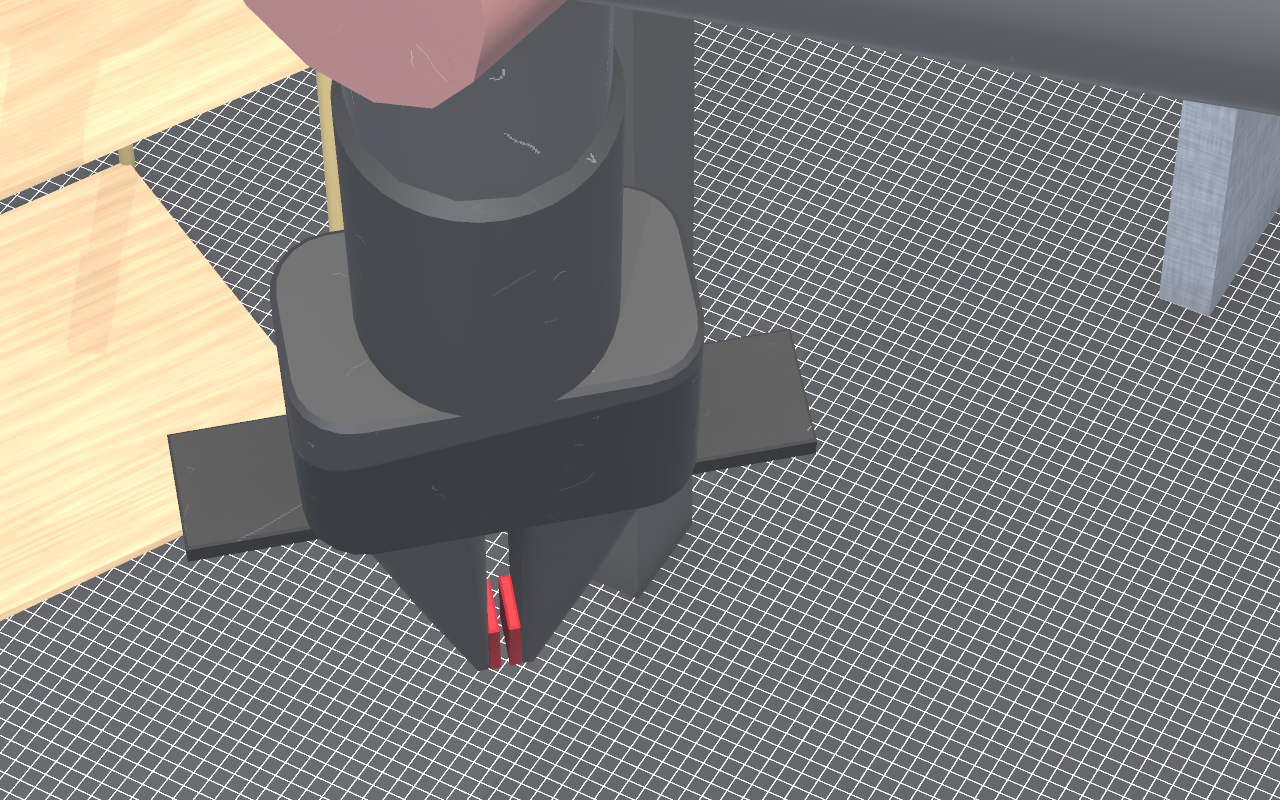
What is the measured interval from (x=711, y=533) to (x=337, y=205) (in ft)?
0.95

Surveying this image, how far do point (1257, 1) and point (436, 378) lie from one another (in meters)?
0.22

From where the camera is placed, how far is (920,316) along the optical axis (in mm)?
2453

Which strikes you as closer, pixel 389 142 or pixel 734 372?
pixel 389 142

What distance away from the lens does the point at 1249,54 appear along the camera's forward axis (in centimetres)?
50.6

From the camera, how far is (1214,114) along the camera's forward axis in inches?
91.87

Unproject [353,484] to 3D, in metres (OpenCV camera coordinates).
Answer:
(-0.049, 0.015, 0.723)

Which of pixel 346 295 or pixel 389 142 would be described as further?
pixel 346 295

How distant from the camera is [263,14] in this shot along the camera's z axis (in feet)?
1.93

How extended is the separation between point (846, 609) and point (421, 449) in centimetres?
160.0

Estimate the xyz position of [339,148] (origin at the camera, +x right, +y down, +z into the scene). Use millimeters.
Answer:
(-46, -39, 649)

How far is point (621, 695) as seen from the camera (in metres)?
2.27

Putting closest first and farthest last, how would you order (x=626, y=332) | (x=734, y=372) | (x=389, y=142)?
(x=389, y=142) → (x=626, y=332) → (x=734, y=372)

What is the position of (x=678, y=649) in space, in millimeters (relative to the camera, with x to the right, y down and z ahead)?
(21, 136, 2286)

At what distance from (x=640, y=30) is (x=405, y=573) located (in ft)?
4.08

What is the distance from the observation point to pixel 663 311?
714 millimetres

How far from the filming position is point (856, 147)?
2.55 meters

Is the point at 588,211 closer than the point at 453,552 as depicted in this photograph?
Yes

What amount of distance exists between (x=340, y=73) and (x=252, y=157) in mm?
1971

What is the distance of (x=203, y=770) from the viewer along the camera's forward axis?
2233mm

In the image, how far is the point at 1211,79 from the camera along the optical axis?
0.51 metres

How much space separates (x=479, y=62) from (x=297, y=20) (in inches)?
1.35

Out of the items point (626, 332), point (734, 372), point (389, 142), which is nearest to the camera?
point (389, 142)
